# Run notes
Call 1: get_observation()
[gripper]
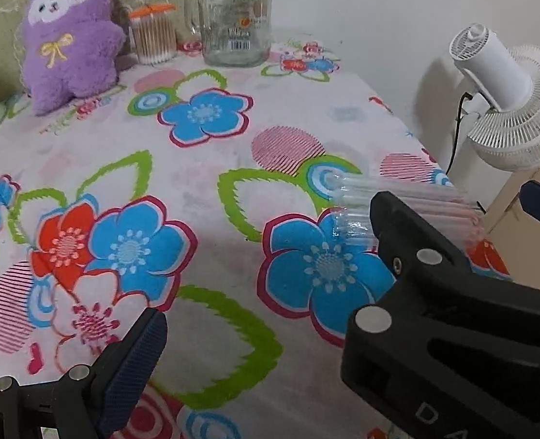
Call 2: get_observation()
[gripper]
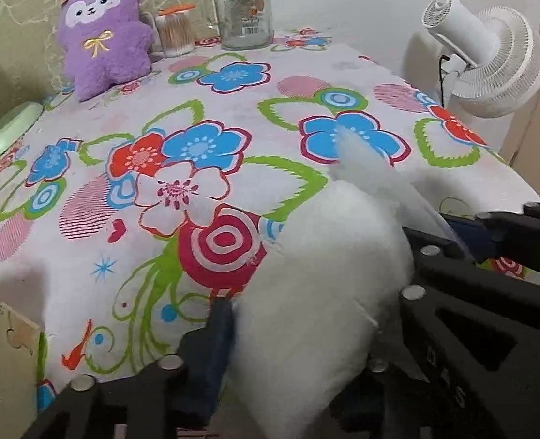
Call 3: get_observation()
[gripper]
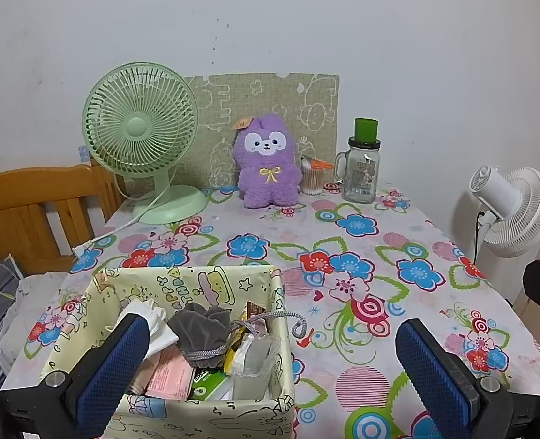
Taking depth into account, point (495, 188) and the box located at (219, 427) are 83 centimetres apart.
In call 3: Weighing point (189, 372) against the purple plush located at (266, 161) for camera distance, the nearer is point (189, 372).
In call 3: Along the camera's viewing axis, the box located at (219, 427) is 17 centimetres out.
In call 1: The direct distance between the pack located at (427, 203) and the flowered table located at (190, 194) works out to 15 centimetres.
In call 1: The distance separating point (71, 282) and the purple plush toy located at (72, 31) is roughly 28 centimetres.
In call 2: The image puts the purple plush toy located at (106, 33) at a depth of 30 centimetres.
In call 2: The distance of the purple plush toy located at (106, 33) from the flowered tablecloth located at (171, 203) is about 31 centimetres.
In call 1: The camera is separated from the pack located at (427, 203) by 17 centimetres.
